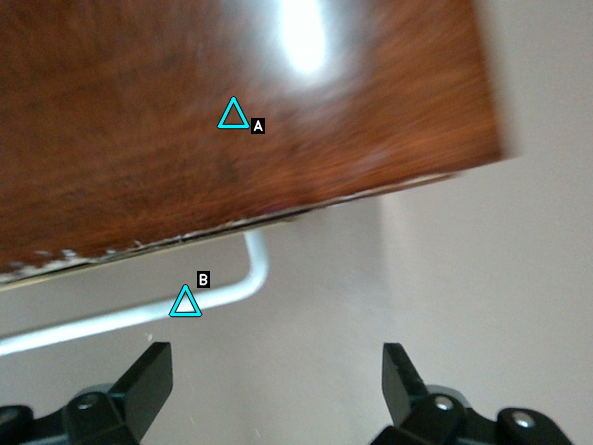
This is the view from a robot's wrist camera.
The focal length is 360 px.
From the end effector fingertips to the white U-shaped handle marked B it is 19cm.
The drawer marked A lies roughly 11cm from the fingertips.
